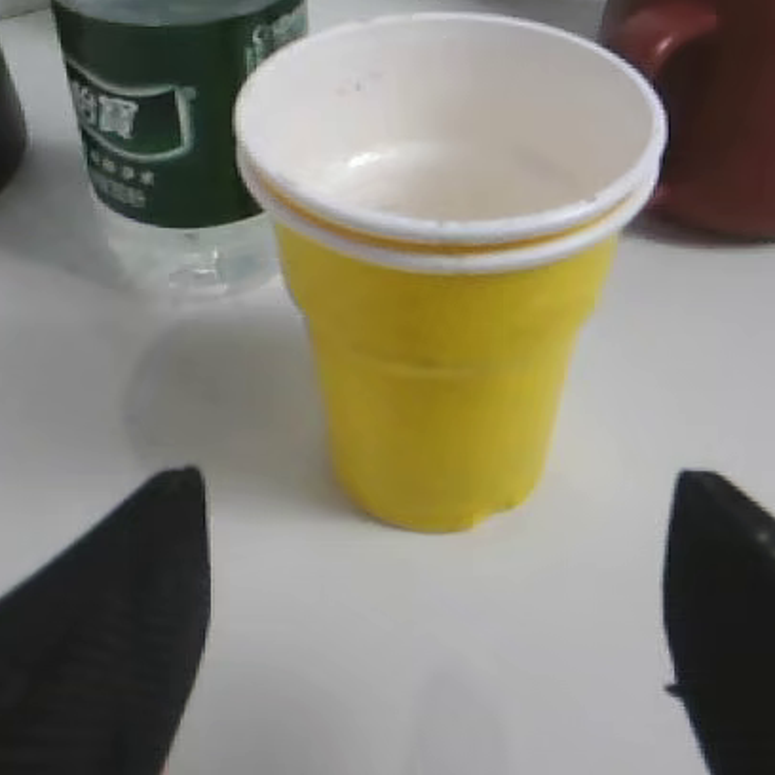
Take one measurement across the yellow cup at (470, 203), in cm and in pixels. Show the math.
True size ≈ 9.0 cm
Edges: (413, 15), (548, 456)
Apparent size = √((548 − 413)² + (456 − 15)²) = 461 px
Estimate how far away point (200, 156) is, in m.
0.21
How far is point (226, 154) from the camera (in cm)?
21.5
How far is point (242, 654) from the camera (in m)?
0.16
